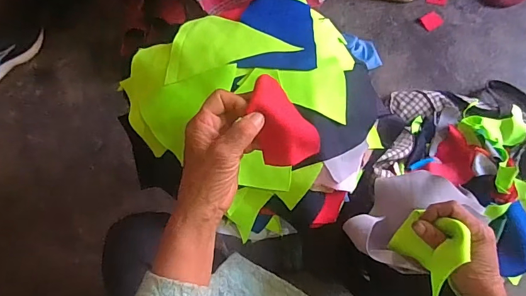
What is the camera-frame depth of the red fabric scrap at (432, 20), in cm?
112.6
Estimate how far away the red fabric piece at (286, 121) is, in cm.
38.0
